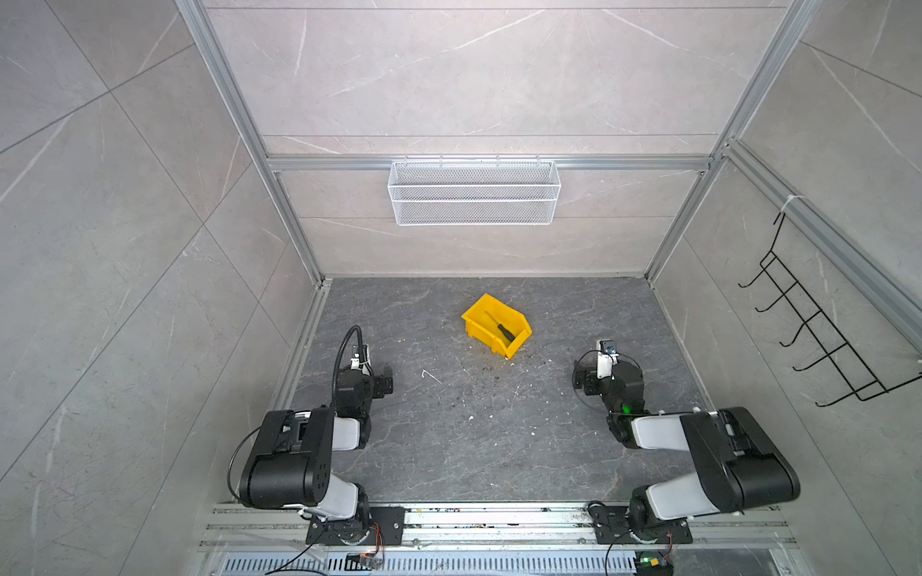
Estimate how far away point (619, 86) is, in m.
0.817
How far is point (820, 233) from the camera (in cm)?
65.5
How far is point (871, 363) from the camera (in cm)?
59.8
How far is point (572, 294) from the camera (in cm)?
119.2
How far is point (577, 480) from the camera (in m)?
0.811
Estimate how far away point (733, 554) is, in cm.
72.3
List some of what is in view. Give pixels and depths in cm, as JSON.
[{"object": "white wire mesh basket", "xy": [411, 184], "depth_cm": 94.2}, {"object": "black wire hook rack", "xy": [863, 385], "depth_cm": 59.3}]
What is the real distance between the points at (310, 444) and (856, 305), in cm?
93.7
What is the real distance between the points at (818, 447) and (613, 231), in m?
0.721
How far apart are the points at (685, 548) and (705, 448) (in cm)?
42.1
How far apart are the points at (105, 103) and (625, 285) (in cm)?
132.3
